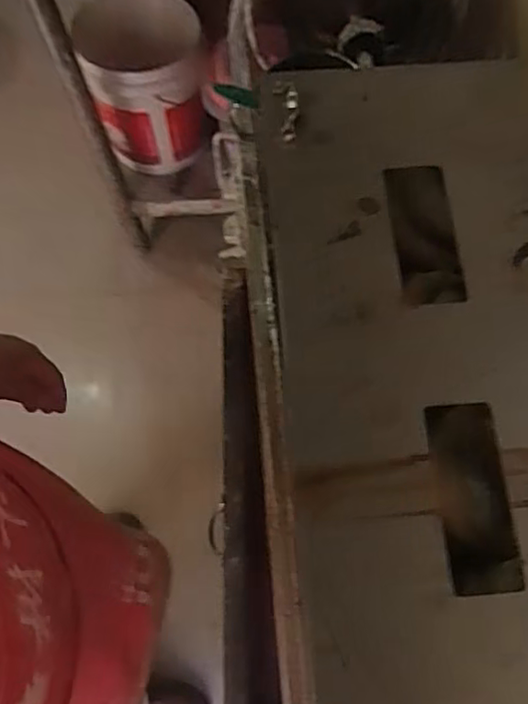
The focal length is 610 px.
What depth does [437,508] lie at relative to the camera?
45.5 centimetres

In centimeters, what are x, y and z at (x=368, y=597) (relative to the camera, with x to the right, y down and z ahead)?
(7.8, 18.5, 43.2)

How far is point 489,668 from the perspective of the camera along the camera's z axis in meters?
0.39

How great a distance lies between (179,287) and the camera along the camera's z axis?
158.1 centimetres

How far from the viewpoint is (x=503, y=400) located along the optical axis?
1.612 feet

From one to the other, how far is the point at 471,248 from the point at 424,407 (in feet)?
0.57

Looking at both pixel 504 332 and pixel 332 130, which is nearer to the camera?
pixel 504 332

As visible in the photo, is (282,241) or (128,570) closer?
(282,241)

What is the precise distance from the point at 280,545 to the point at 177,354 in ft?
3.17

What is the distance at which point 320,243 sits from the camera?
574 mm

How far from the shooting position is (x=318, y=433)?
477mm

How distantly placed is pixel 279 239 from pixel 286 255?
0.02 meters

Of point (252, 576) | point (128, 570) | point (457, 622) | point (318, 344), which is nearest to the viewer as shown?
point (457, 622)

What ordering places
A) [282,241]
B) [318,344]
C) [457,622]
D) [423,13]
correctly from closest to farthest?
[457,622] → [318,344] → [282,241] → [423,13]

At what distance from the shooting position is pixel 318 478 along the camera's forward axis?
46.3cm

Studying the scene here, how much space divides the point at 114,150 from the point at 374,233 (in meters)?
1.02

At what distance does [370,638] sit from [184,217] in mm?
1222

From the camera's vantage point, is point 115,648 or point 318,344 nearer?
point 318,344

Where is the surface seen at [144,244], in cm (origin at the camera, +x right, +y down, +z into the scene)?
(-28.8, -24.9, 160.2)

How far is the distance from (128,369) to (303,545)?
1240 millimetres

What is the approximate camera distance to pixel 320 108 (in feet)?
2.11

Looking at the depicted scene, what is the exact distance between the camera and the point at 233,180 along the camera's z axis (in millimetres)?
942

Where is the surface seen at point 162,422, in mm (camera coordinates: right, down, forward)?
(-248, 188, 1536)
